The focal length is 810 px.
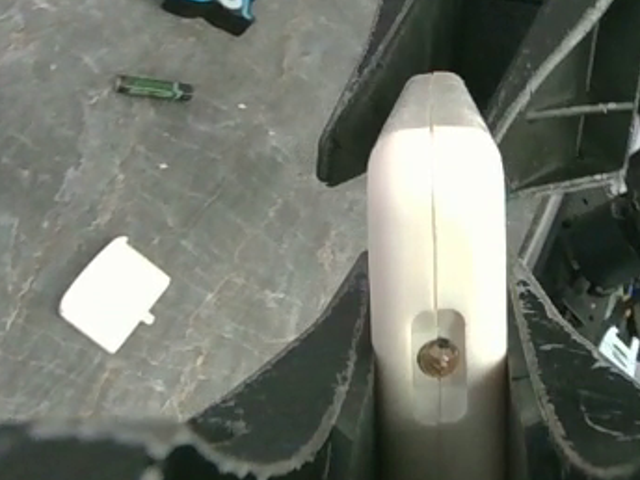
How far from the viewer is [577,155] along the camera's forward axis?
248 mm

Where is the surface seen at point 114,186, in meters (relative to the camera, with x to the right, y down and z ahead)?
(-0.104, -0.028, 0.436)

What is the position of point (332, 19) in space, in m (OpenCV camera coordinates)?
(0.009, -0.160, 0.579)

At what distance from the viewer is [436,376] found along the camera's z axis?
94 mm

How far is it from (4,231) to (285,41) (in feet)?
0.752

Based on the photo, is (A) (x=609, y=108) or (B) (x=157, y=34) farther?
(B) (x=157, y=34)

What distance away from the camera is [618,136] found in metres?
0.244

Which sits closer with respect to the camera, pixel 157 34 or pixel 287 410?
pixel 287 410

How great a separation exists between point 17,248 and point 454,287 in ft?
1.115

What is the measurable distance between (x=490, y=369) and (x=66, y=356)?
33.2 cm

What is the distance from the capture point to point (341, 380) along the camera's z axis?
90 millimetres

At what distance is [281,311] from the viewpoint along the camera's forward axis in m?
0.460

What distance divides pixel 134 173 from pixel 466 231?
370 mm

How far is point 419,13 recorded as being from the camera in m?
0.230

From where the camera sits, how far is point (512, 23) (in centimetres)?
23.6

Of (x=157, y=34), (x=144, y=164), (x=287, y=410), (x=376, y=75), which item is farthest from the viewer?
(x=157, y=34)

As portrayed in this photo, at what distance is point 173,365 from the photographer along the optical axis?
1.368ft

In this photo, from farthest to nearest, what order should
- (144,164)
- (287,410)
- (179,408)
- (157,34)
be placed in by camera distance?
1. (157,34)
2. (144,164)
3. (179,408)
4. (287,410)

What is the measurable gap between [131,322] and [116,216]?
0.056 meters

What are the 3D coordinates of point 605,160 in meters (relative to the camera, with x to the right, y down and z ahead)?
(0.092, -0.025, 0.248)

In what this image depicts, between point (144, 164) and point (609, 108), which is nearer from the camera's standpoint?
point (609, 108)

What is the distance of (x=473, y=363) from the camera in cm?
9.4

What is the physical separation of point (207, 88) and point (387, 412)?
0.433 metres
